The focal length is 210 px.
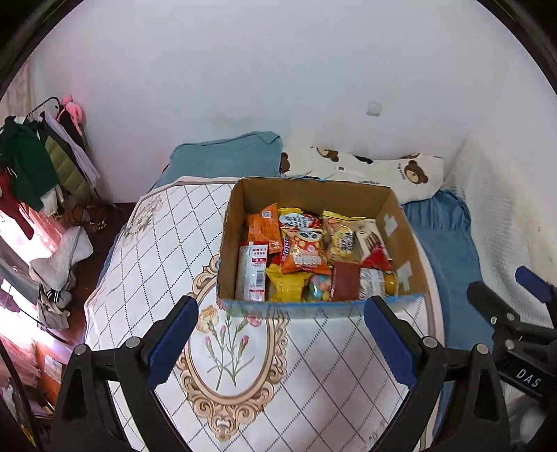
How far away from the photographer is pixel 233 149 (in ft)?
3.899

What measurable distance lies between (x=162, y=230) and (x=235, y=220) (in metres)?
0.220

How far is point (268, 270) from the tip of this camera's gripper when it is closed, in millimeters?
255

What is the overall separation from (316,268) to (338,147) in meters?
1.087

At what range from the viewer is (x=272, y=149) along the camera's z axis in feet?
3.845

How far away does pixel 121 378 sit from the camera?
4.5 centimetres

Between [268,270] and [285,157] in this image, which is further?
[285,157]

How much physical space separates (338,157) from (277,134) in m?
0.395

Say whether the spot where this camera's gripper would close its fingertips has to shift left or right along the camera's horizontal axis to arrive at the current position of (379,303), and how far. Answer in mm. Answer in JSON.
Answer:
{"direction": "right", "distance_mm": 53}

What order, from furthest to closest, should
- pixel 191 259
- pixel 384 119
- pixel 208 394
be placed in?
pixel 384 119 → pixel 191 259 → pixel 208 394

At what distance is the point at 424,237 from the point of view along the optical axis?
3.030 ft

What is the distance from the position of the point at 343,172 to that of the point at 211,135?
33.66 inches

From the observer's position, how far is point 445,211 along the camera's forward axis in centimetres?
100.5

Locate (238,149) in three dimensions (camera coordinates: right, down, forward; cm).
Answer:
(-23.7, -50.6, 118.1)

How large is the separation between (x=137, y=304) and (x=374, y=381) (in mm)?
496

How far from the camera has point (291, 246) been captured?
379mm

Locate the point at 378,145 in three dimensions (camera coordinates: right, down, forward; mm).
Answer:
(623, -560, 1151)

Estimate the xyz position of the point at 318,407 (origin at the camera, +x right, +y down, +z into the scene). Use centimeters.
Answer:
(6.8, 29.7, 27.6)

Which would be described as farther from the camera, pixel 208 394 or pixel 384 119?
pixel 384 119

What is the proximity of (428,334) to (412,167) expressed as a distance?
1045 mm

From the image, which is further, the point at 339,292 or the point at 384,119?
the point at 384,119

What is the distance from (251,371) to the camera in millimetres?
316

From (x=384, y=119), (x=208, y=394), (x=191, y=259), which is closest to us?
(x=208, y=394)

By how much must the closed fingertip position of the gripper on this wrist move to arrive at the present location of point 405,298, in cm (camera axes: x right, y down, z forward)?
(20.3, 6.7, 16.0)

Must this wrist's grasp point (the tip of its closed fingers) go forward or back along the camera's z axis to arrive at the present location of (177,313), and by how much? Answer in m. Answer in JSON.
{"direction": "back", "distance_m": 0.040}

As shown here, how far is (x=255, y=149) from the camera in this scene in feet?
3.833

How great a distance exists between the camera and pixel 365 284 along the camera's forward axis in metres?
0.371
